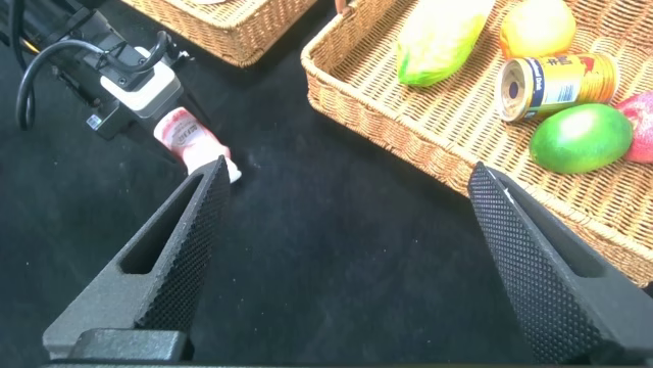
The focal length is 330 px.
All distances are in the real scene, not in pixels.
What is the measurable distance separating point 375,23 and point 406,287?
0.343m

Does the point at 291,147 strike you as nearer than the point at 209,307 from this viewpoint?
No

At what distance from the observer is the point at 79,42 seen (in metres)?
0.239

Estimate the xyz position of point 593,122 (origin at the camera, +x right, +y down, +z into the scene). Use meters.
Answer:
(0.248, -0.060, 0.301)

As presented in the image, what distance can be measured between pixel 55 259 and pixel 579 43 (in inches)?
26.33

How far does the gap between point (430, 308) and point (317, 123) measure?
240 mm

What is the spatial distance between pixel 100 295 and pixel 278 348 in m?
0.263

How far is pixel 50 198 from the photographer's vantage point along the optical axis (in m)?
0.386

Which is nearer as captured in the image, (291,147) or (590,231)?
(590,231)

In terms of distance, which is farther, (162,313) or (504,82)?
(504,82)

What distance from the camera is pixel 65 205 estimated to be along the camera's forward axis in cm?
38.1

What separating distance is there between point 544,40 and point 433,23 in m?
0.121

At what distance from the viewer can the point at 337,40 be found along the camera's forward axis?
0.395 metres

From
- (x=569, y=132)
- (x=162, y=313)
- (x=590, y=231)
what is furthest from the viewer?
(x=569, y=132)

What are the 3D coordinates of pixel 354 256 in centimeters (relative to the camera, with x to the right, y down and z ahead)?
(3.1, 6.9, 33.7)

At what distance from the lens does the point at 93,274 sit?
345 millimetres

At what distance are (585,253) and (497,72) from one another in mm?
392

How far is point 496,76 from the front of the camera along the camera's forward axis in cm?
40.7

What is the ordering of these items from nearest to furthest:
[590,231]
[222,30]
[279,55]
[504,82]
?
[590,231] → [504,82] → [222,30] → [279,55]

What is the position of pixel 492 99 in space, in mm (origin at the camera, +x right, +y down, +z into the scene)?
(202, -105, 396)

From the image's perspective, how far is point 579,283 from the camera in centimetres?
7.6

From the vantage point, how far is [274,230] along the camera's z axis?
353 millimetres

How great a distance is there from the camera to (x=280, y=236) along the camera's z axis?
1.149 feet
